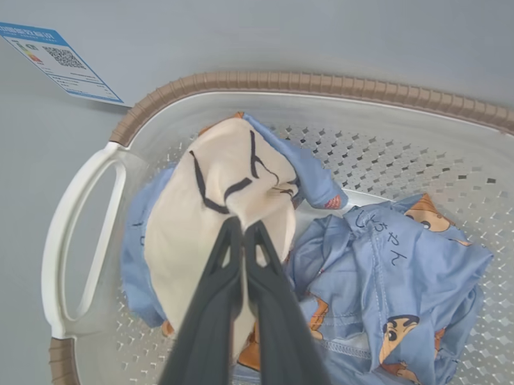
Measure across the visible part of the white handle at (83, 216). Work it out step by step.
Real span: about 10.3 cm
Endpoints: (51, 333), (102, 149)
Span in the image = sqrt((102 - 51)^2 + (333 - 149)^2) = 191 px
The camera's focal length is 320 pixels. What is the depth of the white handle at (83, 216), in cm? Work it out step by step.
Distance from the camera = focal length * real span / span in the image = 320 * 10.3 / 191 = 17.3 cm
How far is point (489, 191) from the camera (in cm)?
20.9
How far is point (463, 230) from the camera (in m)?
0.236
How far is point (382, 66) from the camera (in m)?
0.166
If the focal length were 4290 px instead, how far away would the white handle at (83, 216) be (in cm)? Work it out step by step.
Distance from the camera = focal length * real span / span in the image = 4290 * 10.3 / 191 = 231.3 cm
